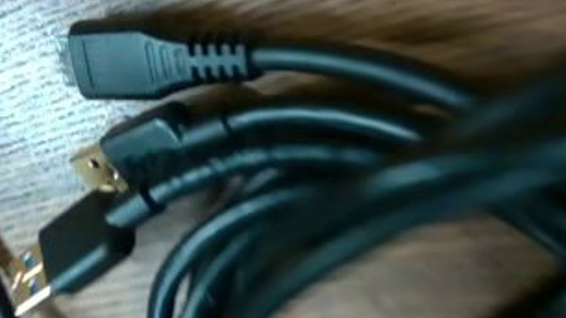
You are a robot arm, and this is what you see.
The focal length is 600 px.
The range from the camera to the spot at pixel column 128, row 163 is 11.9 cm.
Looking at the spot at pixel column 54, row 161 and the spot at pixel column 300, row 209, what sits nearer the lens is the spot at pixel column 300, row 209.
Going straight from the spot at pixel column 60, row 8 to the spot at pixel column 542, row 100 covers 9.0 cm.
